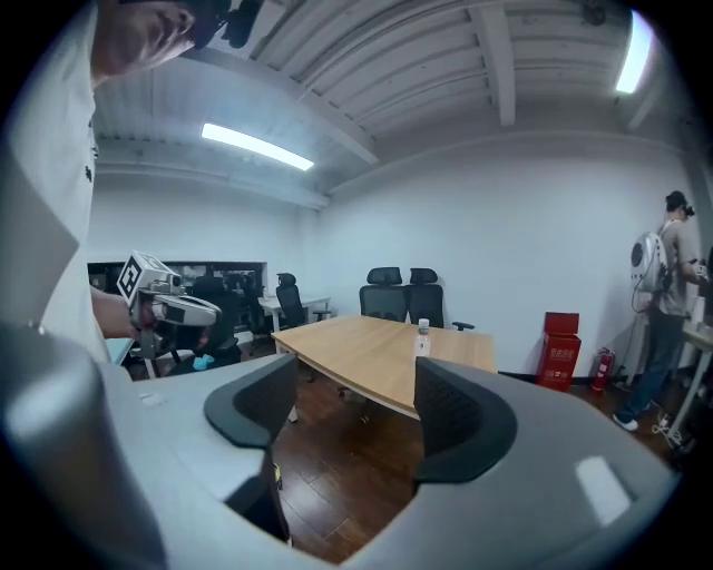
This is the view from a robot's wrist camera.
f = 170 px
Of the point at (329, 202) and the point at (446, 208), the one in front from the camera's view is the point at (446, 208).
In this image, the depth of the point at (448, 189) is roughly 1.46 meters.
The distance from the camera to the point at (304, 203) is 2.38 meters.
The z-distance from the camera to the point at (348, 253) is 2.32 meters.
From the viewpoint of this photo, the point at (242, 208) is 2.06 meters away.
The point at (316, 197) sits 2.37 meters from the camera.
